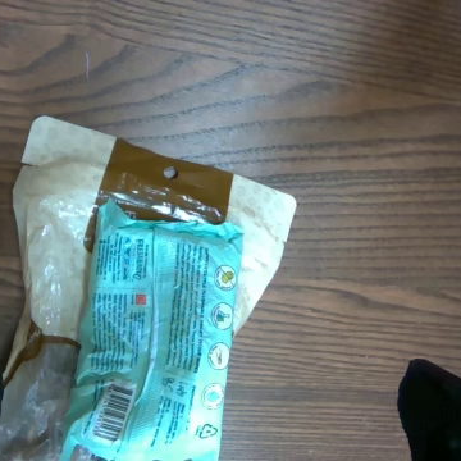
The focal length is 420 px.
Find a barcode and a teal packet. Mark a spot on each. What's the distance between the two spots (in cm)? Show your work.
Barcode: pixel (114, 405), depth ≈ 19.7 cm
Teal packet: pixel (146, 409), depth ≈ 19.8 cm
Gap across the image ≈ 1.5 cm
Depth gap = 19.8 - 19.7 = 0.1 cm
Distance = √(gap across the image² + depth gap²) = √(1.5² + 0.1²) = 1.5 cm
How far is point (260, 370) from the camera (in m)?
0.26
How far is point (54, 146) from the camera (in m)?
0.22
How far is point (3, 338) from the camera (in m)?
0.23
